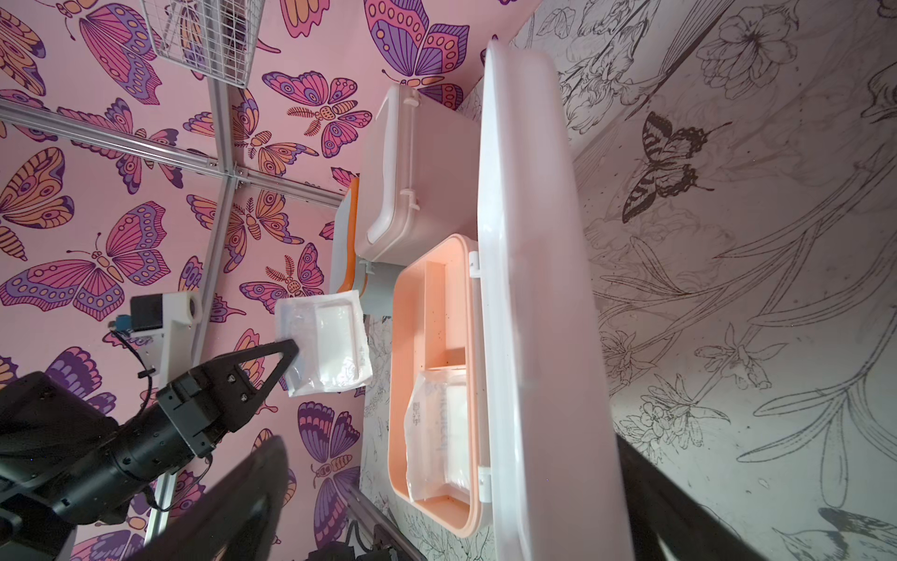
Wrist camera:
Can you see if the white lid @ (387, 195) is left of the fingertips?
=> Yes.
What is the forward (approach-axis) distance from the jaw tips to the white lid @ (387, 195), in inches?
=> 13.0 inches.
